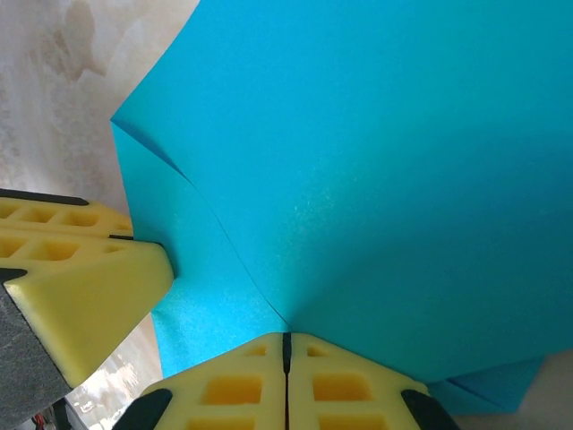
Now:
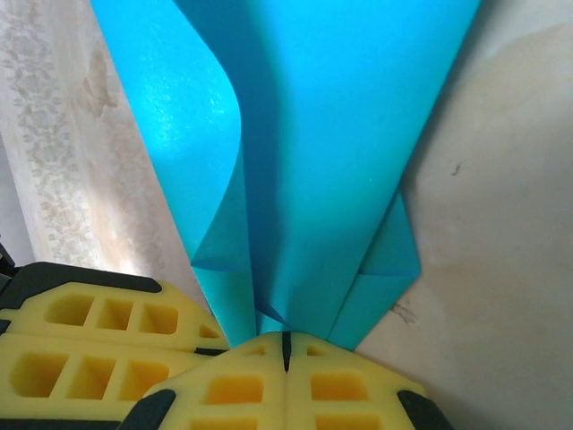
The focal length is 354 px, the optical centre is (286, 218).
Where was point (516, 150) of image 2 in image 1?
out of view
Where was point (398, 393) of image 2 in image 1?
on the gripper
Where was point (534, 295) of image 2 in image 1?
out of view
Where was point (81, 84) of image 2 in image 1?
[50, 36]
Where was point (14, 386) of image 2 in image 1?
out of view
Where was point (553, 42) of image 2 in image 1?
out of view
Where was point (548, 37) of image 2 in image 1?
out of view
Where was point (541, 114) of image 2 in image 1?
out of view
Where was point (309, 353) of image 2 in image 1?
on the gripper
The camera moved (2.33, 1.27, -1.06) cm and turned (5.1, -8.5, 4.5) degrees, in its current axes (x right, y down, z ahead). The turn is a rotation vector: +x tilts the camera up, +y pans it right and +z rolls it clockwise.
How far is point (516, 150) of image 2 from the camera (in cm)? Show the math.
In image 1: out of view, so can't triangulate
Depth ~ 4.8 cm
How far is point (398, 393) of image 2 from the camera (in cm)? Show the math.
In image 1: it moves with the camera, so can't triangulate
Depth ~ 6.2 cm
